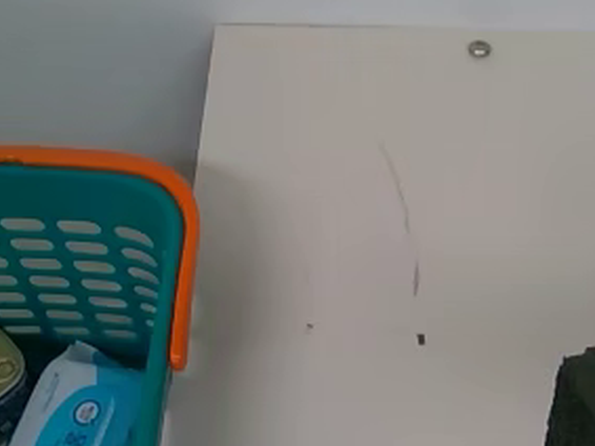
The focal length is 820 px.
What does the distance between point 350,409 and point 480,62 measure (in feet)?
0.82

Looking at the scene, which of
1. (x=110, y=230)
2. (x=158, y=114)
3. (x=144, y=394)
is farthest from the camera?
(x=158, y=114)

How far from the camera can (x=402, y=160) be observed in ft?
1.60

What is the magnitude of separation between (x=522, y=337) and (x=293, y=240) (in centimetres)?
13.4

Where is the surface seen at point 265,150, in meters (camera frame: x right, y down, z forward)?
(-0.019, -0.042, 0.495)

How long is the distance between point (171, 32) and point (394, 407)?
0.30 metres

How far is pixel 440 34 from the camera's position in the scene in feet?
1.78

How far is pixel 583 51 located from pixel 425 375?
0.823ft

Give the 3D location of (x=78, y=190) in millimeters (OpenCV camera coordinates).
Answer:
(-118, -17, 447)

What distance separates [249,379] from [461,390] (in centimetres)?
10.7

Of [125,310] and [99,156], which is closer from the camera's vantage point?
[99,156]

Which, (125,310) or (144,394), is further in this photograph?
(125,310)

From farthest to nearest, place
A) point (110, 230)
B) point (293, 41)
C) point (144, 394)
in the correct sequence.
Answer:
point (293, 41)
point (110, 230)
point (144, 394)

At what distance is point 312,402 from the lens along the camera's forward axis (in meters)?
0.40

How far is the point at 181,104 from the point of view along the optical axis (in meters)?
0.61

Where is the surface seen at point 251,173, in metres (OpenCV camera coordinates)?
(-0.027, -0.028, 0.485)

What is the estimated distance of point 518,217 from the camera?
46.1 cm

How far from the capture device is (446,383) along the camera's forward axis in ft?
1.33

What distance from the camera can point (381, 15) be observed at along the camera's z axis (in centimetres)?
54.0

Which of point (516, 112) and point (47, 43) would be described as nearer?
point (516, 112)

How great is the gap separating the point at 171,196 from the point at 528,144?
218 mm

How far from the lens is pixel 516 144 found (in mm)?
491

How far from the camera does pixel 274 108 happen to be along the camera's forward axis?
20.18 inches
